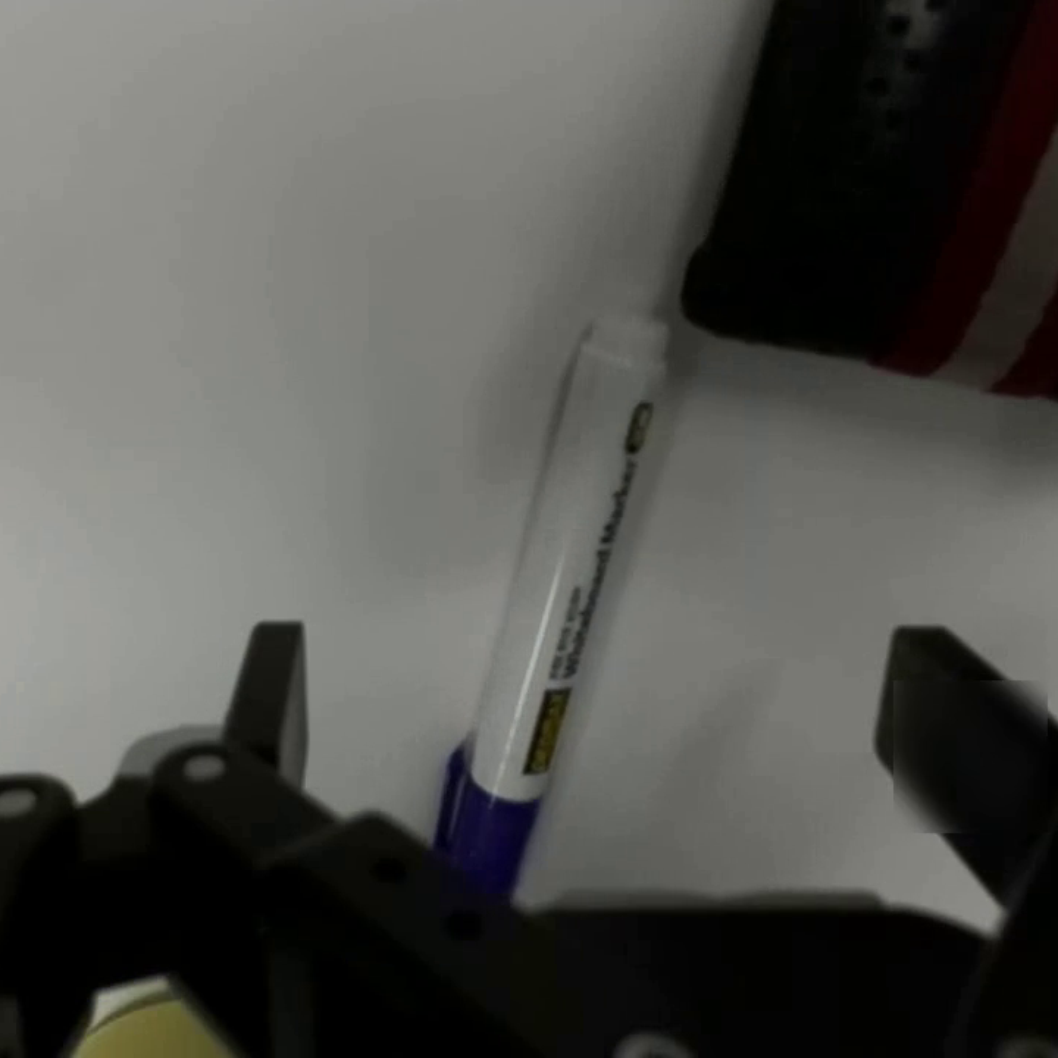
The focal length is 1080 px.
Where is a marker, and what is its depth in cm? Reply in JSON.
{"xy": [562, 587], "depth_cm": 19.5}
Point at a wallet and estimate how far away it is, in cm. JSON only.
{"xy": [995, 190], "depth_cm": 15.2}
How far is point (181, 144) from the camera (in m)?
0.177
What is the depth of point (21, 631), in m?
0.215
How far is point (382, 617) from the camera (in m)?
0.212
